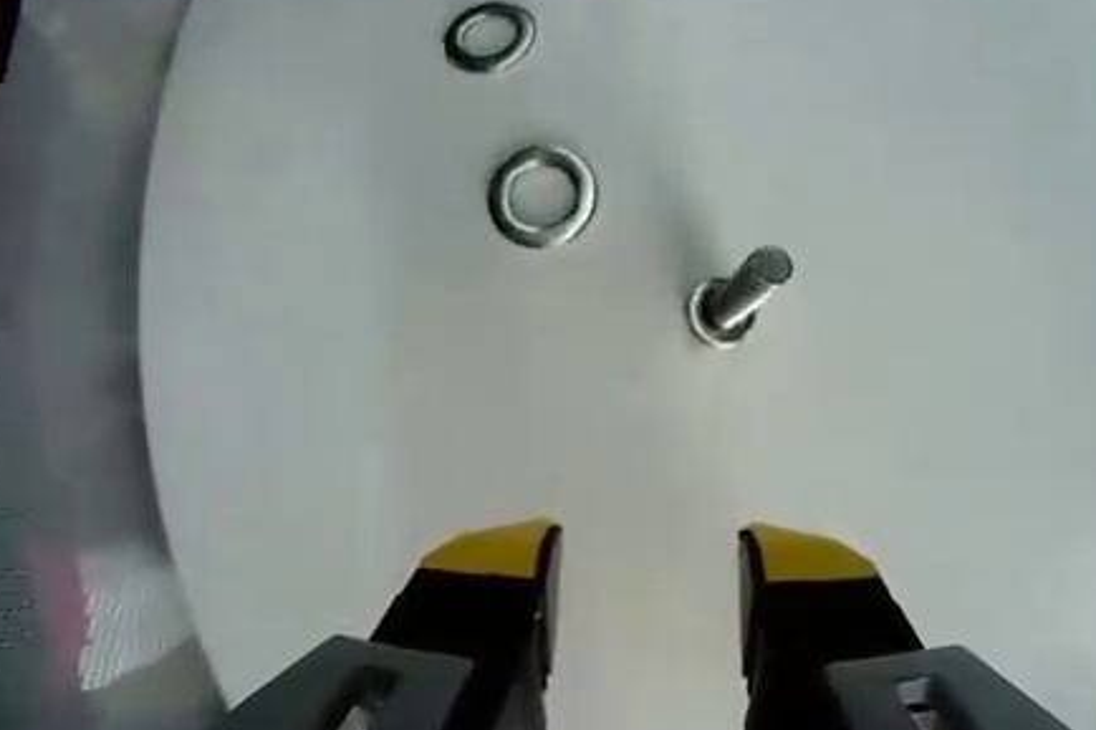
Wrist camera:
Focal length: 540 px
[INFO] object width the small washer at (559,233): 1.3 inches
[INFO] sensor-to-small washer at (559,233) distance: 6.4 inches
